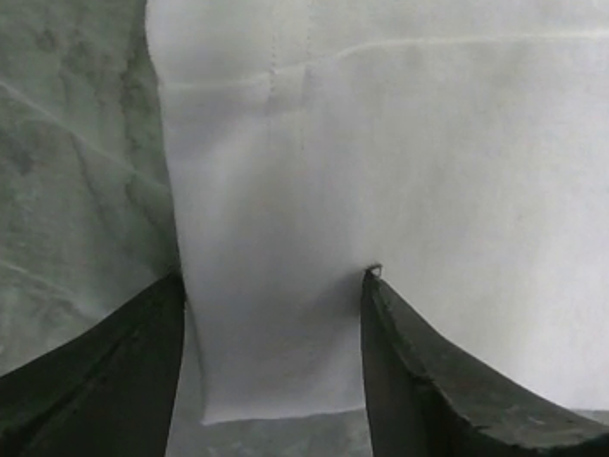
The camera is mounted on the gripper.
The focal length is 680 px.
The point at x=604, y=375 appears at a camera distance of 0.161 m.
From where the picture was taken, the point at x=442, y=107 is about 0.129 m away.
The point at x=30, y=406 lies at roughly 0.078 m from the camera.
